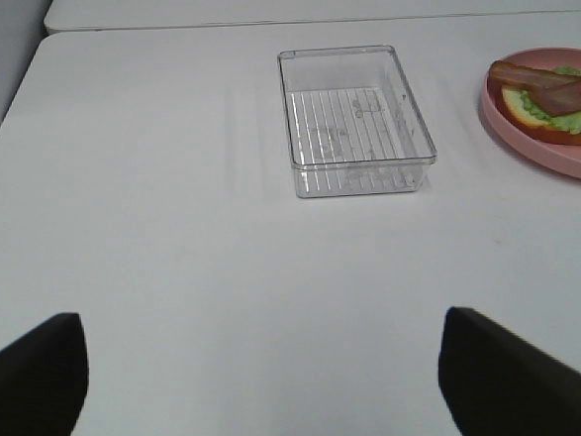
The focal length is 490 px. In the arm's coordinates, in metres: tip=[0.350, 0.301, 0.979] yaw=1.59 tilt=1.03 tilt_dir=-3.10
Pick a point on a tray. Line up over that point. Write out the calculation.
Tray: at (358, 167)
Going straight down, the gripper lands: below the image
Error right in the image: about 0.088 m
Error up in the image: about 0.265 m
Image right, in the arm's axes = (cos(yaw), sin(yaw)) = (cos(1.59), sin(1.59)) = (-0.019, 1.000)
Image up, in the arm's axes = (-sin(yaw), cos(yaw)) = (-1.000, -0.019)
Move = error right * image right + error up * image up = 0.088 * (-0.019, 1.000) + 0.265 * (-1.000, -0.019) = (-0.267, 0.083) m
New position = tip + move = (0.350, 0.301) + (-0.267, 0.083) = (0.083, 0.384) m
Length of the move = sqrt((-0.267)^2 + 0.083^2) = 0.280 m
Lined up before the move (within 0.02 m)? 0.280 >= 0.02, so no
